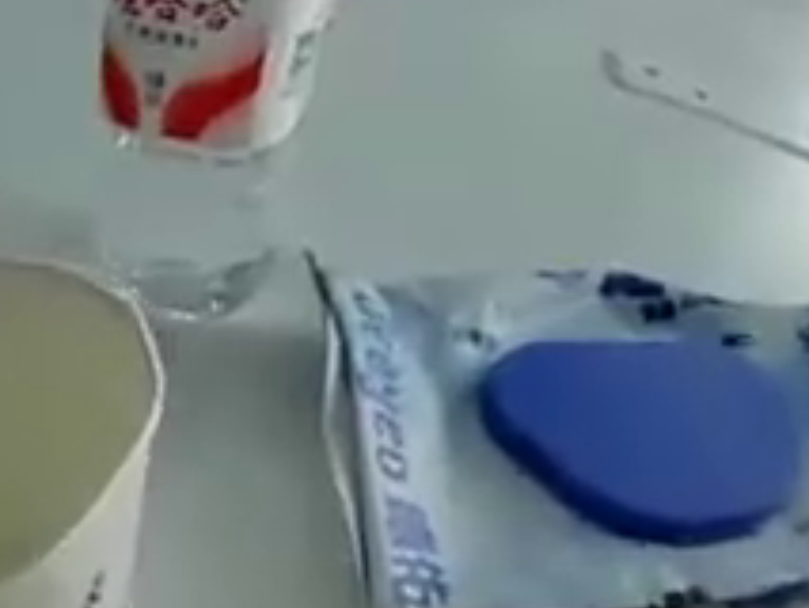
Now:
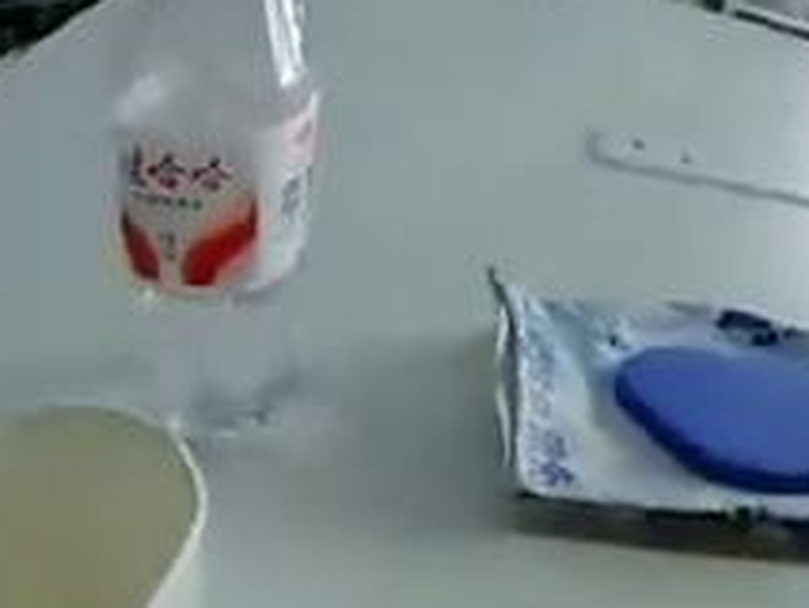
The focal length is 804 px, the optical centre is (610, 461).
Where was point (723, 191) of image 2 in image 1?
[735, 134]
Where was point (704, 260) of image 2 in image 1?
[702, 210]
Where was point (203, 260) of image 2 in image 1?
[191, 109]
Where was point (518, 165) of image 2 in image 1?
[528, 73]
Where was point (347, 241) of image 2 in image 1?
[340, 124]
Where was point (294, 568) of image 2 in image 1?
[247, 478]
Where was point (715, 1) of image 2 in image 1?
out of view
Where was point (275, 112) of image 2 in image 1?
out of view
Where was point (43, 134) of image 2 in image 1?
out of view
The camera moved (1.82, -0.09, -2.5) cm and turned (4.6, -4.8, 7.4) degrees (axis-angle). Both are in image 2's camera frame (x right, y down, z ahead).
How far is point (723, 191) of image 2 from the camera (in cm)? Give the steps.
Same point in image 1: (735, 134)
Lens distortion: too large to triangulate
Depth ≈ 47.6 cm
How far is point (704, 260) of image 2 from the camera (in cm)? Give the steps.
Same point in image 1: (702, 210)
Lens distortion: too large to triangulate
Depth ≈ 40.3 cm
